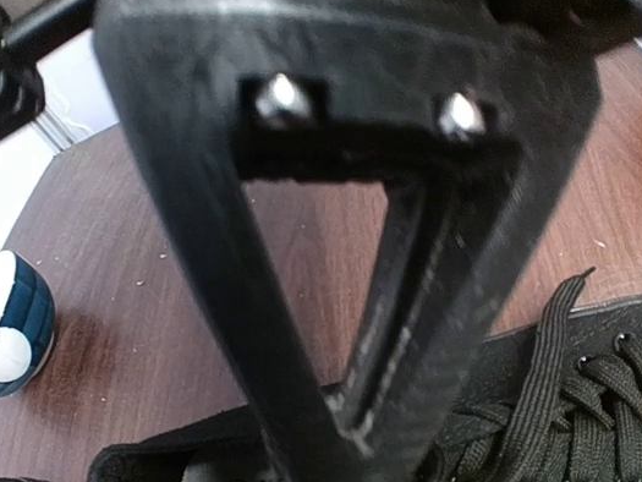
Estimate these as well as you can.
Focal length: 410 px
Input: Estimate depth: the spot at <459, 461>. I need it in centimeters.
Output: 10.0
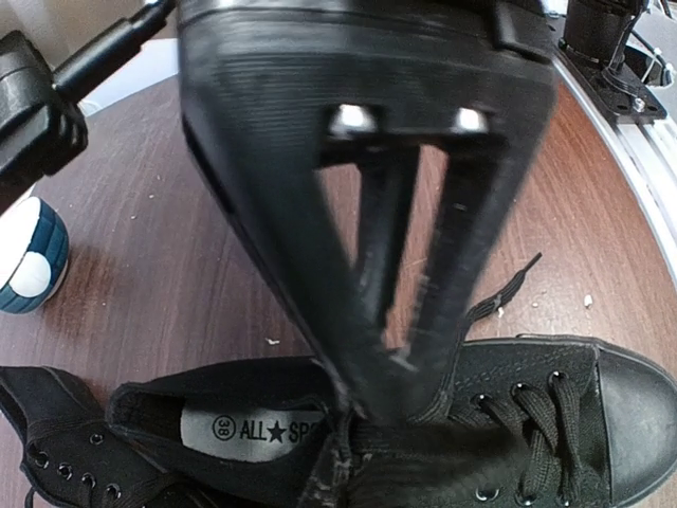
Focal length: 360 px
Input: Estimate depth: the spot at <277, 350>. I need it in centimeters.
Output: 19.3
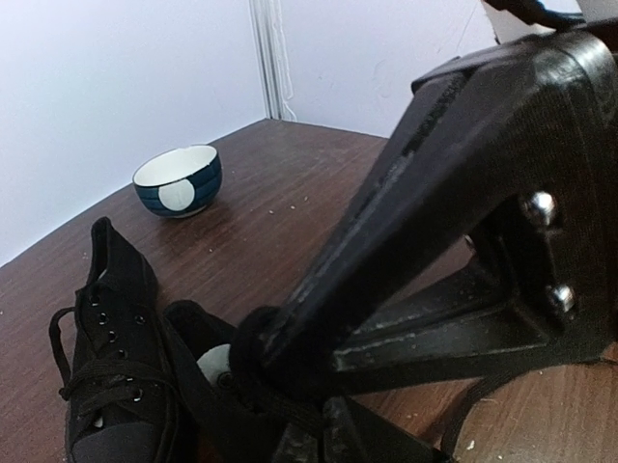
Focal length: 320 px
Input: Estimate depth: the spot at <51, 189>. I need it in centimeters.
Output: 40.8
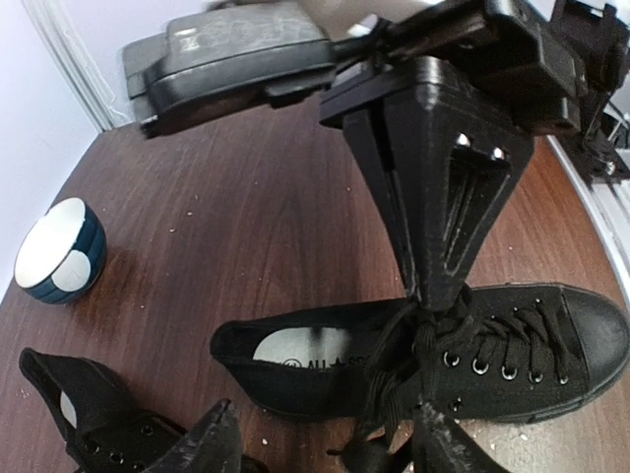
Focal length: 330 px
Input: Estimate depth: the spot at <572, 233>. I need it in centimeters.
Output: 22.7
